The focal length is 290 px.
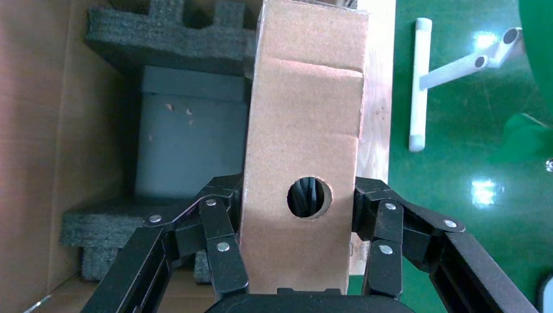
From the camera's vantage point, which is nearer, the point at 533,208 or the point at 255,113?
the point at 255,113

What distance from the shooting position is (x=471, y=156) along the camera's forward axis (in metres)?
1.264

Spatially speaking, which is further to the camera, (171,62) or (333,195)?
(171,62)

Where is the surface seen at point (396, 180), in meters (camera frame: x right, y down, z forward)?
(0.506, 0.088, 1.212)

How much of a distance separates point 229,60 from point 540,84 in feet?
2.203

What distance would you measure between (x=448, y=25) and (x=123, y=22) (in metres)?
1.307

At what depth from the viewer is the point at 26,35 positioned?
279 mm

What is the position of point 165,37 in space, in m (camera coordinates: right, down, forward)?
(-0.146, -0.158, 0.366)

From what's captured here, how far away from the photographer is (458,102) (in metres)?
1.234

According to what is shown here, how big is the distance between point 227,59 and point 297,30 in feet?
0.916

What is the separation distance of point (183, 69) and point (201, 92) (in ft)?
0.139

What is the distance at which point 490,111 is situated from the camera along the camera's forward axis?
1.266 meters

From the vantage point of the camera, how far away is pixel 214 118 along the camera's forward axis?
46.6 cm

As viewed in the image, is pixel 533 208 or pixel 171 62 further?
pixel 533 208

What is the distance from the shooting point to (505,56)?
0.733m

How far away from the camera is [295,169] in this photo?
12.5 centimetres

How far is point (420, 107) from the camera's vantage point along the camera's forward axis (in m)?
1.173

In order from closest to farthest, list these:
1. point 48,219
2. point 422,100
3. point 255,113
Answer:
point 255,113, point 48,219, point 422,100

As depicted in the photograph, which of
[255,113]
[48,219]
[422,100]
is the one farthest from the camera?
[422,100]

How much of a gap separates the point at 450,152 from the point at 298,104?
1348 mm

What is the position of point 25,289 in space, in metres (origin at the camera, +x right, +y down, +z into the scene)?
(-0.265, 0.136, 0.296)

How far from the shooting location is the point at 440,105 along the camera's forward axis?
122.1 centimetres

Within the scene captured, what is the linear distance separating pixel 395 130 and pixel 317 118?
3.860 ft
